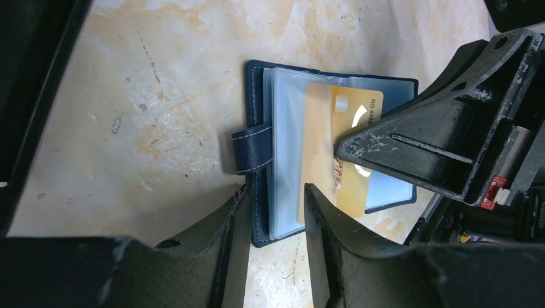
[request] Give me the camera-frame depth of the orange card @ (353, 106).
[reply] 173 mm
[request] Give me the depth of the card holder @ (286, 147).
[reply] 156 mm
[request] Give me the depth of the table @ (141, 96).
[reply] 117 mm
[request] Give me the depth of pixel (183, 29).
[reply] 126 mm
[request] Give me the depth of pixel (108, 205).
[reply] 111 mm
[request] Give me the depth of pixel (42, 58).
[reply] 70 mm
